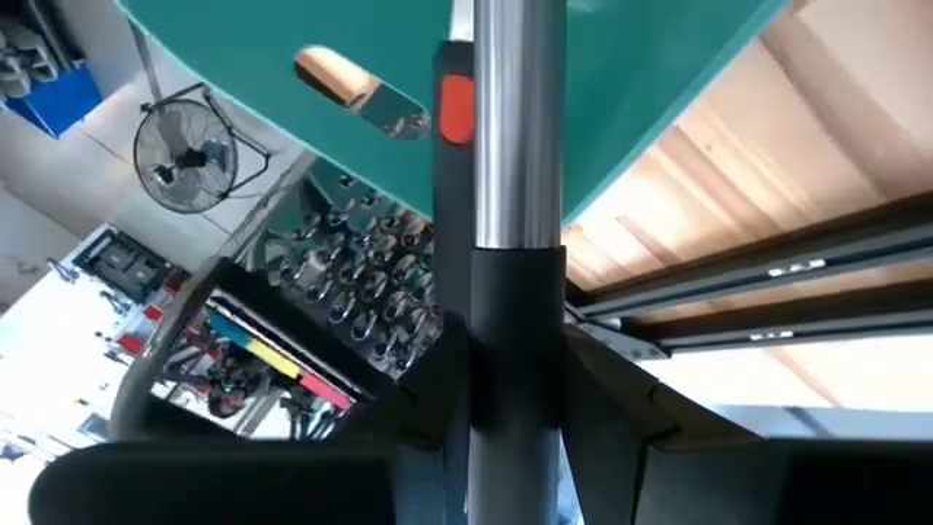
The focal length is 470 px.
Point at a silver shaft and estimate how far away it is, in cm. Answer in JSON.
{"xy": [519, 29], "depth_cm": 8.5}
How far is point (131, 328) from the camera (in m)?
3.893
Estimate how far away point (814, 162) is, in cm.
21.4
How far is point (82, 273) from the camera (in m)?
3.900
